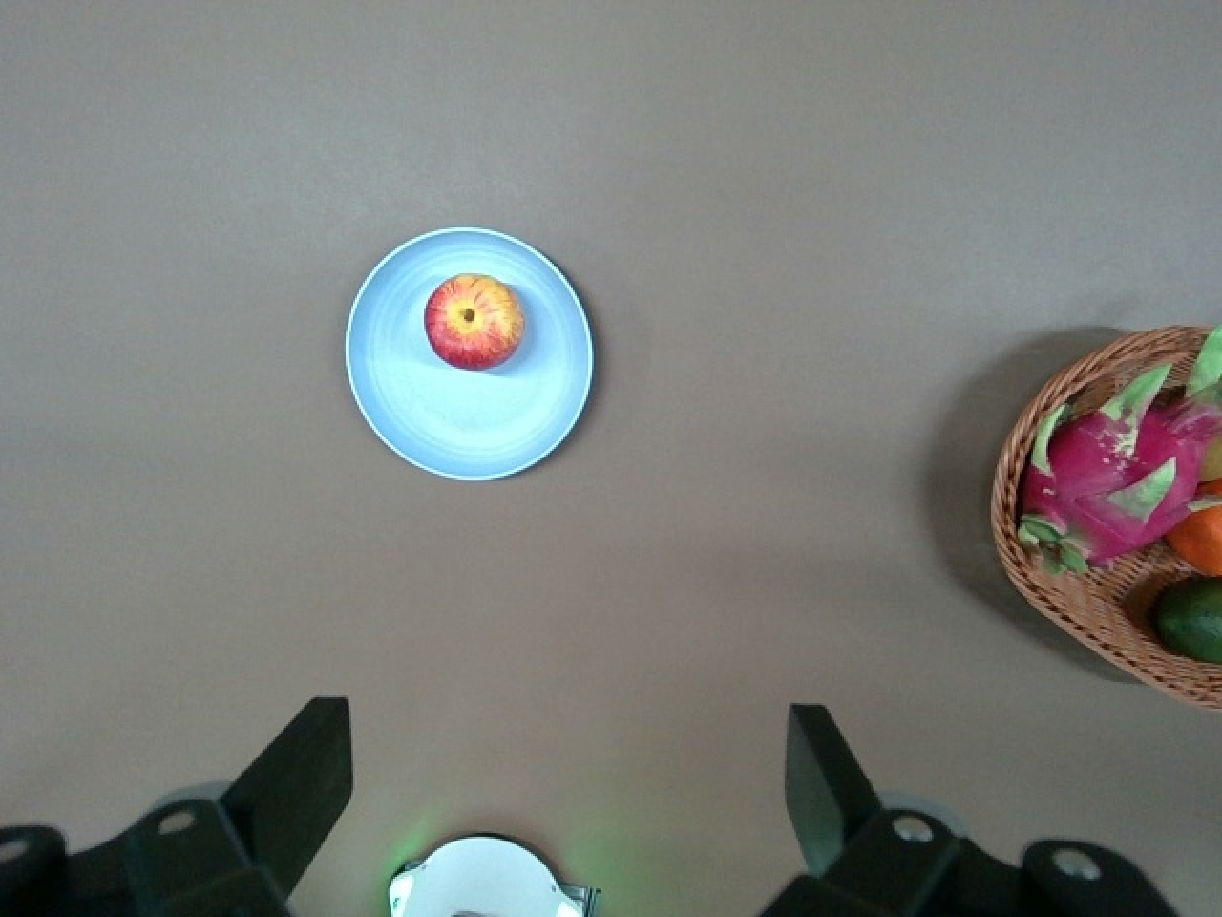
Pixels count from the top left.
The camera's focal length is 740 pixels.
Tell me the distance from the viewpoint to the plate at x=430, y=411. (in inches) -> 23.9 in
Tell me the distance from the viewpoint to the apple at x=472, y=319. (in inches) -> 21.2 in
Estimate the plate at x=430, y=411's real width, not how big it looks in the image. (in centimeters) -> 19.9 cm
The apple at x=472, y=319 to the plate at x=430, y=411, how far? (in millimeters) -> 104 mm
